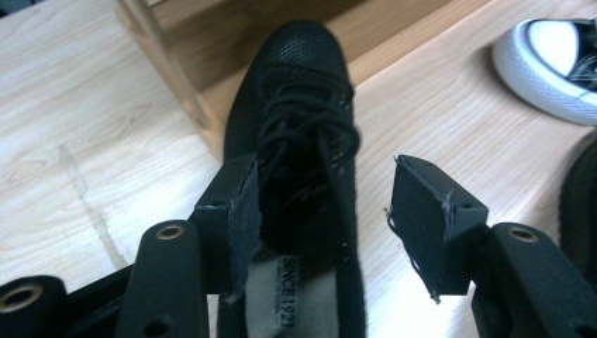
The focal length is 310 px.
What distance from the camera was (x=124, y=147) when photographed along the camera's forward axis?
266 millimetres

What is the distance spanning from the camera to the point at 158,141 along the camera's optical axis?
0.881ft

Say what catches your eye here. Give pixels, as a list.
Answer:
- black mesh shoe (296, 141)

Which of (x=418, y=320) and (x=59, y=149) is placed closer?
(x=418, y=320)

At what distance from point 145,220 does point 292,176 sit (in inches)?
5.64

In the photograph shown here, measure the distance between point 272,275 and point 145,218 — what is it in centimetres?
12.3

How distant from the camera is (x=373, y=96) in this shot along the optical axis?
0.287 metres

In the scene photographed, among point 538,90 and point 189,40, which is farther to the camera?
point 189,40

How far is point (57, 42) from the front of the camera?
1.029ft

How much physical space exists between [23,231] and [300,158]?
0.771 ft

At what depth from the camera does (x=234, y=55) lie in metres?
0.299

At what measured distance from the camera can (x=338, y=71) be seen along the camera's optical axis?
0.706 ft

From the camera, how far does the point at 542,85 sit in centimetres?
25.6

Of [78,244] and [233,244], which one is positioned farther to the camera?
[78,244]

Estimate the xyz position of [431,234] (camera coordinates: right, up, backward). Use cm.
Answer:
(3.6, -1.7, -8.2)

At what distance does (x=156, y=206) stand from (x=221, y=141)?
7.4cm

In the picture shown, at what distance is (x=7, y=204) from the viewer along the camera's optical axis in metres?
0.247

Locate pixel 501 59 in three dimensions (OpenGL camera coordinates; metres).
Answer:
(0.182, 0.098, -0.272)
